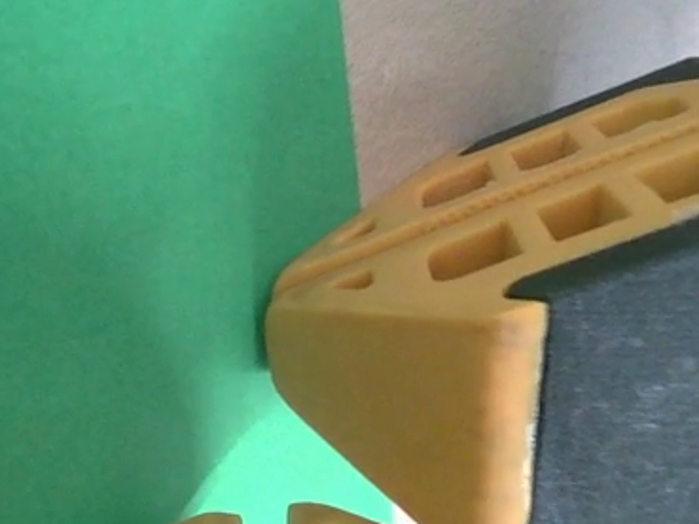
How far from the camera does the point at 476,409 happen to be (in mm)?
73

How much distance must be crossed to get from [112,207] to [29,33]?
2.0 centimetres

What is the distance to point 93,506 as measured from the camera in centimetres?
8.9

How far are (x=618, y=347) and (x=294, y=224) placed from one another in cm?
4.5

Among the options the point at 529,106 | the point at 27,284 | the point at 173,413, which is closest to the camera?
the point at 27,284

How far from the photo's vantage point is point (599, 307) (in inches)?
2.71

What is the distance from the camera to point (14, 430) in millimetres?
77

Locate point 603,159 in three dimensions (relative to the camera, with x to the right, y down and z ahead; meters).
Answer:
(0.029, -0.012, 0.090)

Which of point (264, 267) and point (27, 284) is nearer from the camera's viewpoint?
point (27, 284)

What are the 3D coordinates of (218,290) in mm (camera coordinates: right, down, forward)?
(-17, 4, 93)

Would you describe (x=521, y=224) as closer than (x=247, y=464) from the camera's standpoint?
Yes

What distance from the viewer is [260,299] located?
9.9 cm

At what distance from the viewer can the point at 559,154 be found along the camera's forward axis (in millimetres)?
103

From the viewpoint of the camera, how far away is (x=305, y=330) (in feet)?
0.294

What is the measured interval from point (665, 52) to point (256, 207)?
0.101m

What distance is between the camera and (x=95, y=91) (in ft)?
0.240

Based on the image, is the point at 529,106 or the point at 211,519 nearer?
the point at 211,519

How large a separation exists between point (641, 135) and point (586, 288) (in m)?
0.030

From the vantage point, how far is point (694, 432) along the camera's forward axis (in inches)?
2.92

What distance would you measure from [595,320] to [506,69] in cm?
6.3

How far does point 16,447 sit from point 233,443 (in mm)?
34

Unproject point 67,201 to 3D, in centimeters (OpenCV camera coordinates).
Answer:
(-3.0, -0.6, 7.4)

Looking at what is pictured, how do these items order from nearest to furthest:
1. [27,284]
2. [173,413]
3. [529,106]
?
[27,284] → [173,413] → [529,106]
